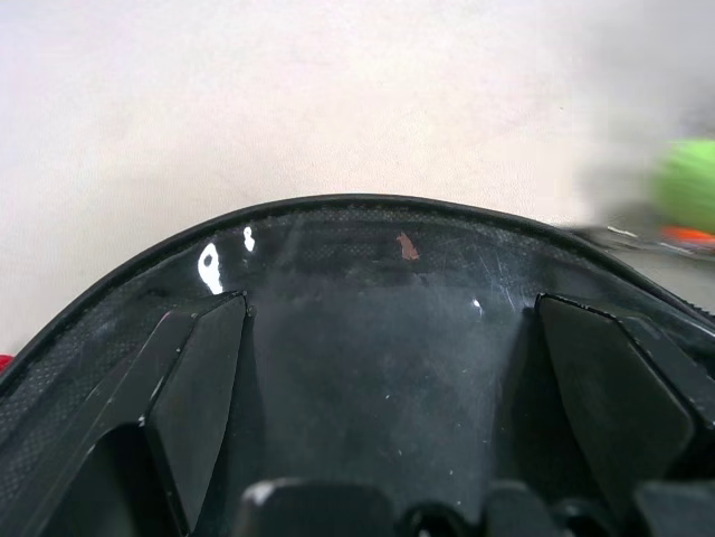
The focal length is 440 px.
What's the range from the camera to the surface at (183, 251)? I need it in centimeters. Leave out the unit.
11.0
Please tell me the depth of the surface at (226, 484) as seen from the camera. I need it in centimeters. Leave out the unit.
8.6
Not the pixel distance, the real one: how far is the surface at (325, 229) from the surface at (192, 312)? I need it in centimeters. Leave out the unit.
4.5
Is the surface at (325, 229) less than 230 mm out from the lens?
yes
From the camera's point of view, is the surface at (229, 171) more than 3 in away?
yes
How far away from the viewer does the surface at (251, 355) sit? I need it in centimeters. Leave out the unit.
10.0
